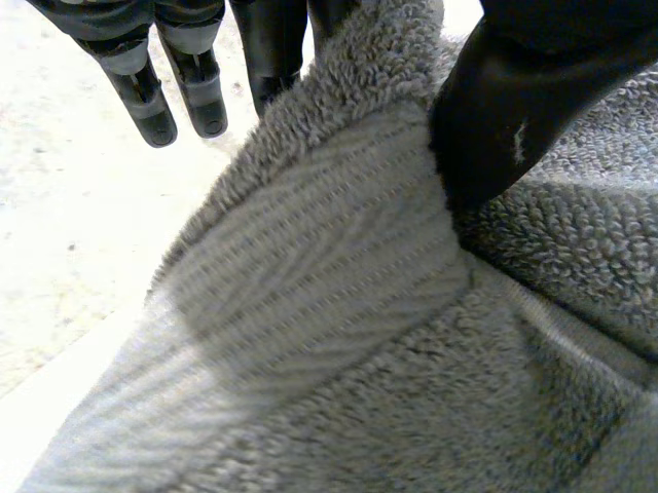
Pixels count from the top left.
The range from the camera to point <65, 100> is 0.484 metres.
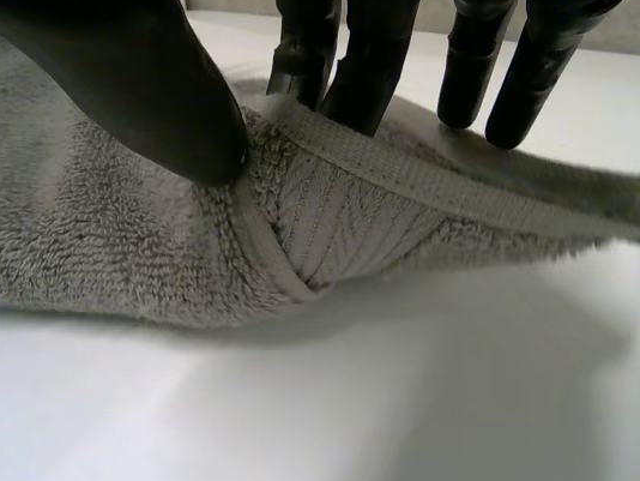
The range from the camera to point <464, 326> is 0.154 metres.
